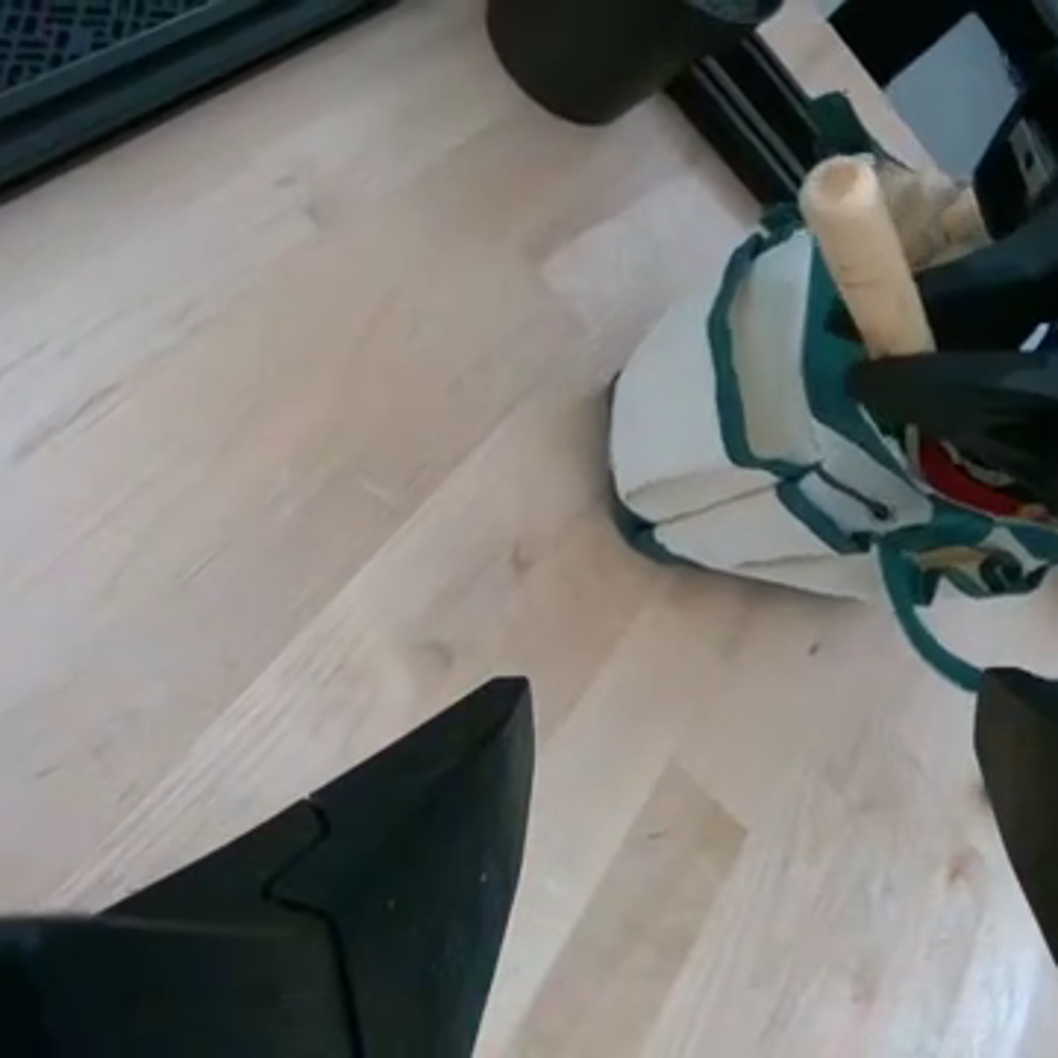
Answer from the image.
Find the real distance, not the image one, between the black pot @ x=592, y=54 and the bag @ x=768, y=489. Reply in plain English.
The segment joining the black pot @ x=592, y=54 and the bag @ x=768, y=489 has a length of 22 cm.

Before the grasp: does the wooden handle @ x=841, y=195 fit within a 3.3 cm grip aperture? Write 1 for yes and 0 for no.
1

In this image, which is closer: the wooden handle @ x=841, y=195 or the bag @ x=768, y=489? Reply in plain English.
Of the wooden handle @ x=841, y=195 and the bag @ x=768, y=489, the camera is closer to the wooden handle.

